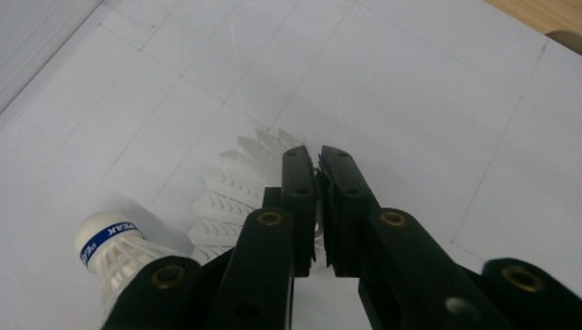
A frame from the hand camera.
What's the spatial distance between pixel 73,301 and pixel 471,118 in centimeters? Looks like 23.9 cm.
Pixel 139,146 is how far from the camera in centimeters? Estimated at 16.4 cm.
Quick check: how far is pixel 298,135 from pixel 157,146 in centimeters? Roughly 7.9 cm in a straight line.
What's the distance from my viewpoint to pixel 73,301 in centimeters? Looks like 14.7 cm.
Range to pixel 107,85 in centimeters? Roughly 16.9 cm from the viewpoint.
